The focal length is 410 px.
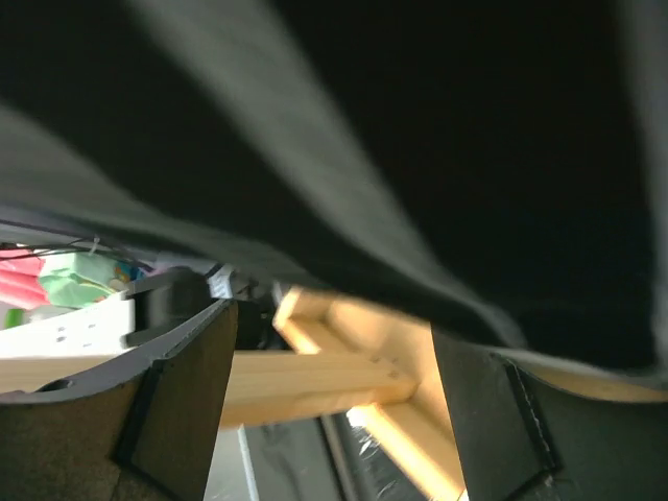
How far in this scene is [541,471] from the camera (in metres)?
0.071

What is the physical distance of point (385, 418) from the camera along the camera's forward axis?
291 millimetres

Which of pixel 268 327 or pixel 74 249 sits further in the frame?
pixel 74 249

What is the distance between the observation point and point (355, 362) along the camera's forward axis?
0.313m

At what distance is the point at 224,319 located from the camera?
0.134 metres

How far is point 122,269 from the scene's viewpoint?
2.365 feet

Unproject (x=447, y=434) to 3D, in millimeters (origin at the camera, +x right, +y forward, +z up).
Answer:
(80, 298, -132)

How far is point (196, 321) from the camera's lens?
117 millimetres

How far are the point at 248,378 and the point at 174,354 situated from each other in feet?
0.484

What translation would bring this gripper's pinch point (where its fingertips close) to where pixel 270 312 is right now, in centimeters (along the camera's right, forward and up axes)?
(-7.5, 31.8, -4.6)

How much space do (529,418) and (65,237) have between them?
776 millimetres

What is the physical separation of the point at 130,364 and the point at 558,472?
84mm

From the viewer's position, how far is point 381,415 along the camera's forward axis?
0.291 m

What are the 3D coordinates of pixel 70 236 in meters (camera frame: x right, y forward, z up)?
(-0.447, 0.676, 0.031)

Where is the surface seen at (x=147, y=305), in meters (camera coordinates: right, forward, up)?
(-0.177, 0.379, -0.047)

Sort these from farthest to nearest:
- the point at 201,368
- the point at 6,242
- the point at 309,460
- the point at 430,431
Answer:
the point at 6,242 → the point at 309,460 → the point at 430,431 → the point at 201,368

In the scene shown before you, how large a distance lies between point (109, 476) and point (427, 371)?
0.920ft

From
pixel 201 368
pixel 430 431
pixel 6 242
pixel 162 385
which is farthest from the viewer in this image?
pixel 6 242

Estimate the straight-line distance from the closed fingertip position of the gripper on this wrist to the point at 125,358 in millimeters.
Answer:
74

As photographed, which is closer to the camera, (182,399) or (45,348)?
(182,399)

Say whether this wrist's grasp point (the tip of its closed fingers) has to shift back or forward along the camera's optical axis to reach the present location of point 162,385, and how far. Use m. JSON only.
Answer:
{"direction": "back", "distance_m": 0.064}

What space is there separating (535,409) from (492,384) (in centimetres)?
2.0

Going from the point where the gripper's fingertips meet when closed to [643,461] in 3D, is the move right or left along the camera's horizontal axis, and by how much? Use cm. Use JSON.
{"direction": "right", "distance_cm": 4.1}

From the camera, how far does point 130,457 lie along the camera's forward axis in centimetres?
7.3

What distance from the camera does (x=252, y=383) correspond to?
23.0cm

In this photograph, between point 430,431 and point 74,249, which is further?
point 74,249

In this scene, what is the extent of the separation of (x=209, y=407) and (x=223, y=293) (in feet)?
1.428
